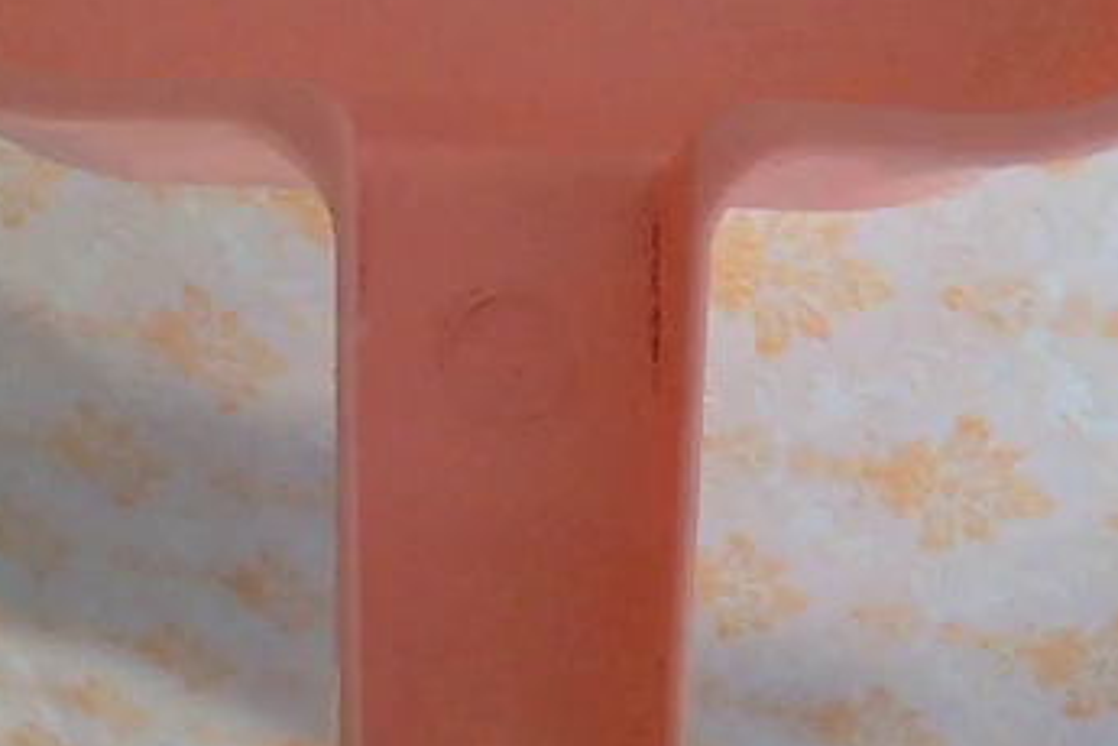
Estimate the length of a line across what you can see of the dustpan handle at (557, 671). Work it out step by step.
Physical size ≈ 2.3 cm
Endpoints: (345, 671), (682, 671)
Size in pixels = 682 − 345 = 337 px
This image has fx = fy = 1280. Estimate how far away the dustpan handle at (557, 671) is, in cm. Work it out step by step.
Depth = focal length × physical size / size in pixels = 1280 × 2.3 / 337 = 8.7 cm
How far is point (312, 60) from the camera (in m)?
0.119
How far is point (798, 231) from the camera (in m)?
0.333
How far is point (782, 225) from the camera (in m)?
0.334
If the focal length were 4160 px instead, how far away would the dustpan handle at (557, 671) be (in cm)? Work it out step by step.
Depth = focal length × physical size / size in pixels = 4160 × 2.3 / 337 = 28.4 cm
